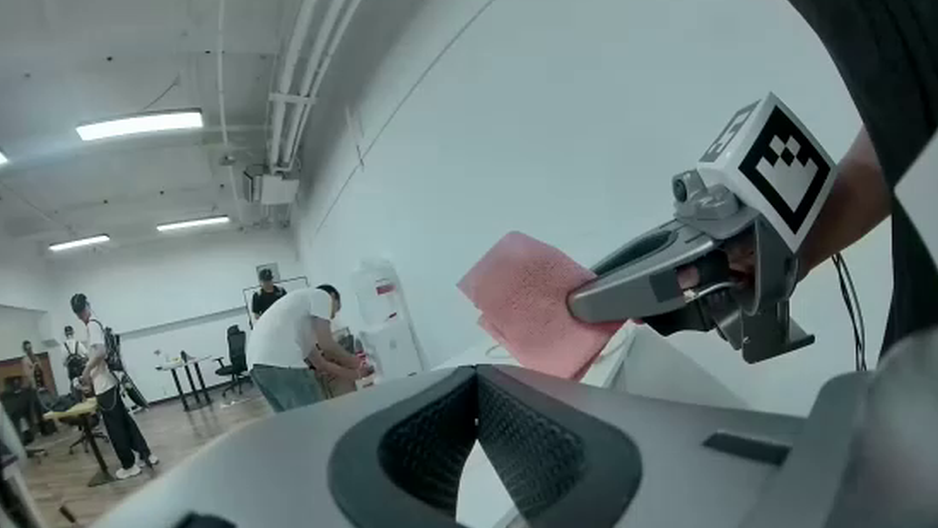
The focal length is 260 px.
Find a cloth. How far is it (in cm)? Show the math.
Position in the image: (523, 279)
Edges: (487, 254), (595, 354)
Span in pixels = sqrt((595 - 487)^2 + (354 - 254)^2) = 147 px
True span ≈ 10.9 cm
Depth = focal length * true span / span in pixels = 260 * 10.9 / 147 = 19.3 cm
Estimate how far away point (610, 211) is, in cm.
79.2
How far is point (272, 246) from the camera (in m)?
4.640
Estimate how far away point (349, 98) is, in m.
2.116
